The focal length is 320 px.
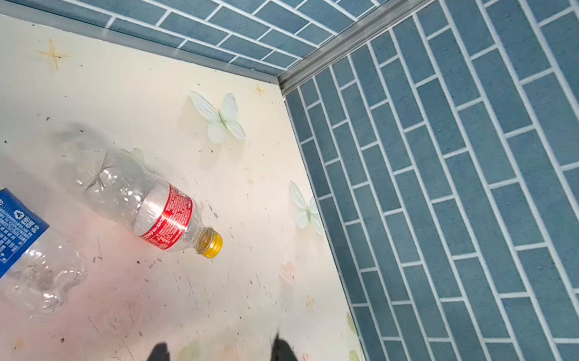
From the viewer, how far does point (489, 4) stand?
1.874 ft

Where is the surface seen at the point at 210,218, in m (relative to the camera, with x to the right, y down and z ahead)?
(-0.111, 0.049, 0.420)

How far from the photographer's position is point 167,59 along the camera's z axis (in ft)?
1.442

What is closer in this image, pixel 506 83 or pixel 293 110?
pixel 506 83

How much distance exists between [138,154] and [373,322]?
0.566 meters

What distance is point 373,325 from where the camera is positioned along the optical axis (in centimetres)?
70.0

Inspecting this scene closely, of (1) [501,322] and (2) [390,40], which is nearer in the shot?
(1) [501,322]

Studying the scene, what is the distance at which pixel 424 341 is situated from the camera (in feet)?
2.143

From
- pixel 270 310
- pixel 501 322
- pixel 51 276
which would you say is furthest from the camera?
pixel 501 322

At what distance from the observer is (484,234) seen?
0.595 m

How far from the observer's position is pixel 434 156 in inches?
24.52

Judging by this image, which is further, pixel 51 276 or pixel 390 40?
pixel 390 40

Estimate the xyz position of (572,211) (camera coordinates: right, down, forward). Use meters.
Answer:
(0.376, 0.038, 0.543)

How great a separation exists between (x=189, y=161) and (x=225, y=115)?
0.122 m

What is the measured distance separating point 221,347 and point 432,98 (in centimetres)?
51.1

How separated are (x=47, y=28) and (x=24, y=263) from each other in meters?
0.255

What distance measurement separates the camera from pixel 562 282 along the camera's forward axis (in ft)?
1.817

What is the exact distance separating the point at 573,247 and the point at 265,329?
17.38 inches

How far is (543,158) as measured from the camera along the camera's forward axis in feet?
1.817

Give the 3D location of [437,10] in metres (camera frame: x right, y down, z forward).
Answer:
(0.239, -0.270, 0.606)

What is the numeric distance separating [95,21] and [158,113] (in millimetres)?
143

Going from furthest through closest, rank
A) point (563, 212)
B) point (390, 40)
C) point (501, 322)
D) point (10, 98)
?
point (390, 40) > point (501, 322) > point (563, 212) > point (10, 98)

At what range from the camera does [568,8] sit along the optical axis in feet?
1.741
